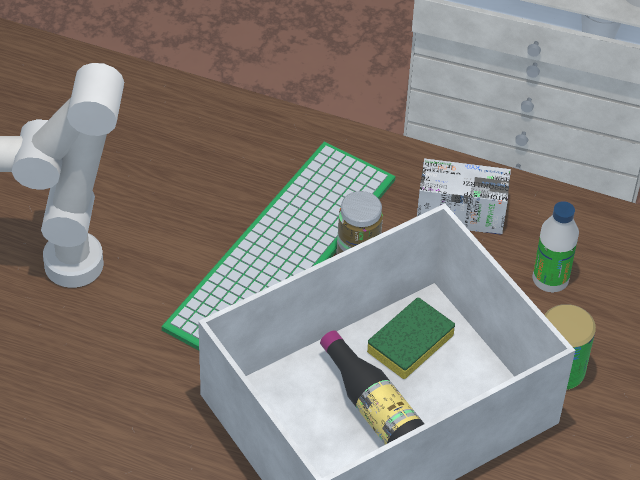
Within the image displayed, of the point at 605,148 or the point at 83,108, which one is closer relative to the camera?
the point at 83,108

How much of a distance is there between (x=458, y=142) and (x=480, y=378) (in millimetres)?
1508

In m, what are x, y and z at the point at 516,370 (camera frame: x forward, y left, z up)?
(2.633, -0.276, -0.183)

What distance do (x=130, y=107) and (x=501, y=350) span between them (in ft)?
2.420

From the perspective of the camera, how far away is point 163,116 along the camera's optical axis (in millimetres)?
2955

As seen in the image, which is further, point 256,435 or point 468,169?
point 468,169

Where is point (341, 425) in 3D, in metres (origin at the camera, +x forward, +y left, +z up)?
(2.585, -0.030, -0.256)

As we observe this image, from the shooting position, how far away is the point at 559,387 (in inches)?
99.34

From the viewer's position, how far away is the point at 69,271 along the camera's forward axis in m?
2.704

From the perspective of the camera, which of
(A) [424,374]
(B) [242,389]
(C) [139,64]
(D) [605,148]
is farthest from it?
(D) [605,148]

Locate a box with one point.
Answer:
(466, 193)

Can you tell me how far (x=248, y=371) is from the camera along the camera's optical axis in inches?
103.49

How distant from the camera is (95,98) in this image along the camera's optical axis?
2437 millimetres

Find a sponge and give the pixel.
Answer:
[411, 338]

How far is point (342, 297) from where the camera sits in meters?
2.634

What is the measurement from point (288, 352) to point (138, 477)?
287mm

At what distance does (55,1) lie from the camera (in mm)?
4457

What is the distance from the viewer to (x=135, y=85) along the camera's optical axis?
299.7 centimetres

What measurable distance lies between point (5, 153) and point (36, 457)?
41.6cm
